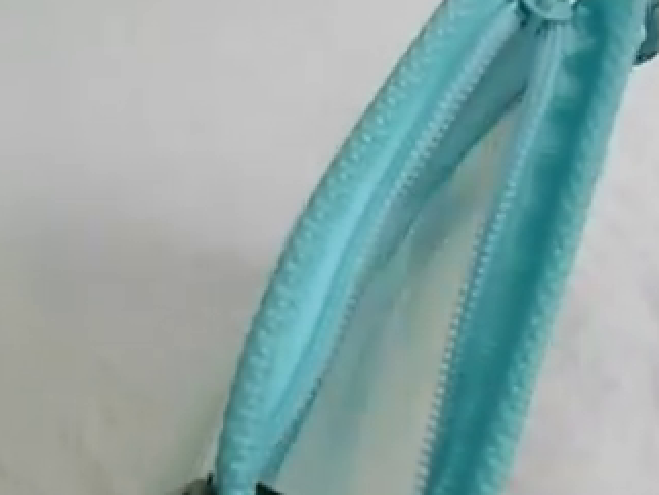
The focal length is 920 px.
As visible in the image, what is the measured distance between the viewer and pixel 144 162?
0.388m

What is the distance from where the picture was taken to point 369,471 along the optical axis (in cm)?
29.9

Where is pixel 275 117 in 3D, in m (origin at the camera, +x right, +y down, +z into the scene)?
(-0.023, -0.055, 0.395)

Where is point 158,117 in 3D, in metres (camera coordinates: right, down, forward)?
(-0.073, -0.056, 0.398)

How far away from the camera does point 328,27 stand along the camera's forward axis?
0.416m

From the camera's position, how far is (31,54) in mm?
418

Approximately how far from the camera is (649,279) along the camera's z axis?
35.1 cm

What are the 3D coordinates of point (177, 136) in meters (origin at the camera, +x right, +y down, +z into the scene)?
(-0.065, -0.047, 0.393)

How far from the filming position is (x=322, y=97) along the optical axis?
39.8cm

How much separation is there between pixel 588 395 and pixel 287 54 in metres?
0.193

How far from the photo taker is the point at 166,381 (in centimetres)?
34.1

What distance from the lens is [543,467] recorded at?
1.047ft

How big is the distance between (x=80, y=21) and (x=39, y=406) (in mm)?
184

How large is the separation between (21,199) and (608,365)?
0.241 m

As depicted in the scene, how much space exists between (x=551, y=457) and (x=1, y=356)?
0.682 feet

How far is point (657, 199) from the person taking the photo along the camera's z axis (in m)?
0.367

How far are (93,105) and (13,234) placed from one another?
6.9cm

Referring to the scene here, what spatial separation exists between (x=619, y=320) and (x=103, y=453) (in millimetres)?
194
